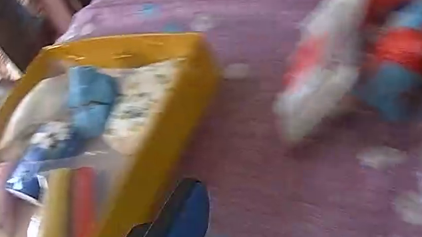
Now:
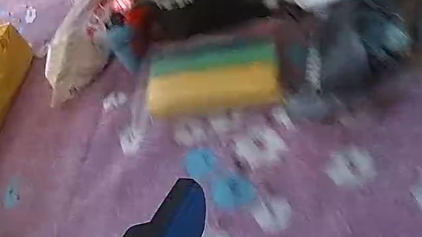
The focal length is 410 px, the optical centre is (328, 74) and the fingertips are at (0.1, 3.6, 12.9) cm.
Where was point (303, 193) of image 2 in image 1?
out of view
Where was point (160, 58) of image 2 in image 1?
out of view
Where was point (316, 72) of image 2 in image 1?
out of view
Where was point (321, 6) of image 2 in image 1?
out of view
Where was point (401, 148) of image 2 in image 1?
out of view
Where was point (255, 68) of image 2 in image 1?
out of view
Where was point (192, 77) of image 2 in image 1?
out of view
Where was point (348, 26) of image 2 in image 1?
out of view
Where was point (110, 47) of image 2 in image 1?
[379, 93]
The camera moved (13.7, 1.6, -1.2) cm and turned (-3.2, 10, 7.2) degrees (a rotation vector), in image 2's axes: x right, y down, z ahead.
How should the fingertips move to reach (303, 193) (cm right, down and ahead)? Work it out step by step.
Same point in image 1: out of view, so can't triangulate
Depth by eye ~ 18.3 cm
Right of the camera ~ -1.2 cm
Down from the camera ~ 5.5 cm
Offset = (right, down, depth) - fingertips = (-1.2, 5.5, 18.3) - (0.1, 3.6, 12.9) = (-1.3, 1.9, 5.4) cm
Between the fingers? no
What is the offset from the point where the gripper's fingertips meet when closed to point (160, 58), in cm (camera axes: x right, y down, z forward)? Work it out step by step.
Same point in image 1: out of view, so can't triangulate
Depth by eye ~ 23.5 cm
Right of the camera ~ -10.3 cm
Down from the camera ~ -1.0 cm
Offset = (right, down, depth) - fingertips = (-10.3, -1.0, 23.5) - (0.1, 3.6, 12.9) = (-10.4, -4.6, 10.6) cm
Between the fingers? no
